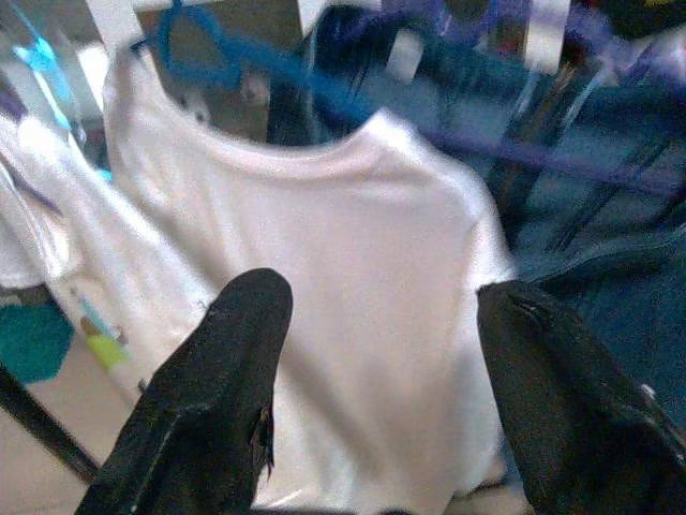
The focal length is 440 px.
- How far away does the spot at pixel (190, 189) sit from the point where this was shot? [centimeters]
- It's 29.1cm away.
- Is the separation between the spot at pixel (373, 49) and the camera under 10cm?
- nope
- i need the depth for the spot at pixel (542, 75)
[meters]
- Maybe 0.252m.
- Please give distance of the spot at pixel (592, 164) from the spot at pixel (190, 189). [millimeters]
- About 248mm, straight-line.
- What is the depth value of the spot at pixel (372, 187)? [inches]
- Roughly 8.2in.
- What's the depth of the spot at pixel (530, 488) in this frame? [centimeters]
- I'd estimate 7.4cm.
